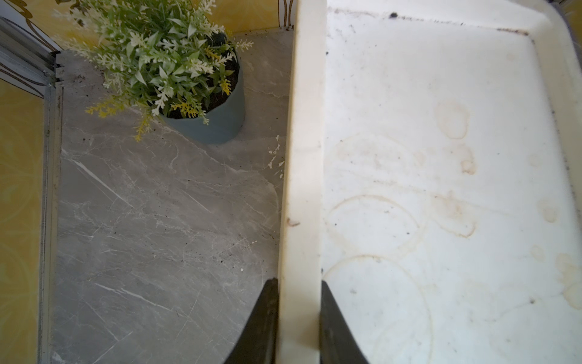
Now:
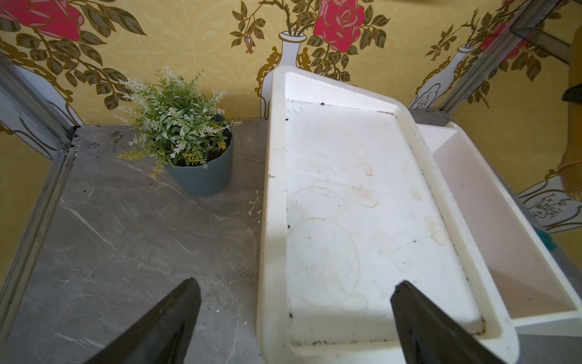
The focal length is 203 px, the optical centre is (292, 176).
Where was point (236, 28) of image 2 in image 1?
out of view
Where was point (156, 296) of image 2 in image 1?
[180, 254]
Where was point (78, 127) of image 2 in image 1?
[57, 53]
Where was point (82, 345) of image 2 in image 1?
[121, 294]
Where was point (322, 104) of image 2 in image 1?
[393, 15]
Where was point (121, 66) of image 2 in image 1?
out of view
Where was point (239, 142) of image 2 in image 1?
[252, 68]
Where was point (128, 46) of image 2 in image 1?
out of view
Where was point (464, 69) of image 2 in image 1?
out of view
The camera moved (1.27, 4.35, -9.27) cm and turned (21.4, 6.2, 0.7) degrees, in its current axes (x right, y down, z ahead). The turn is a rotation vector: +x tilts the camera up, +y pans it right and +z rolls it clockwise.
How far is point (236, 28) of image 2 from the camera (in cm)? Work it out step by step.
In image 1: out of view, so can't triangulate
Depth by eye ~ 42.6 cm
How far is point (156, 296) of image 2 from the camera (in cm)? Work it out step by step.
In image 1: (180, 254)
Lens distortion: small, but non-square pixels can throw off triangulation
Depth by eye ~ 33.6 cm
